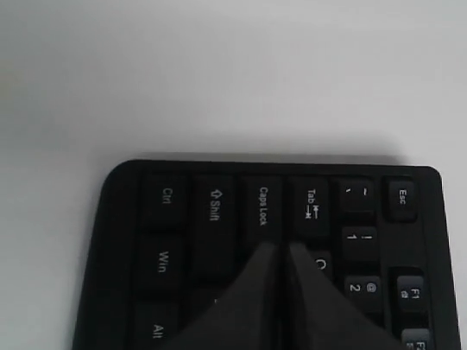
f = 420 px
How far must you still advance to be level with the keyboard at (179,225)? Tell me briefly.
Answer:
Approximately 0.044 meters.
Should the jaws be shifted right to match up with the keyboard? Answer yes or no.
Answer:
No.
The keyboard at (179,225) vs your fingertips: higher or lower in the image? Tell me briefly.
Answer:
The keyboard at (179,225) is higher in the image.
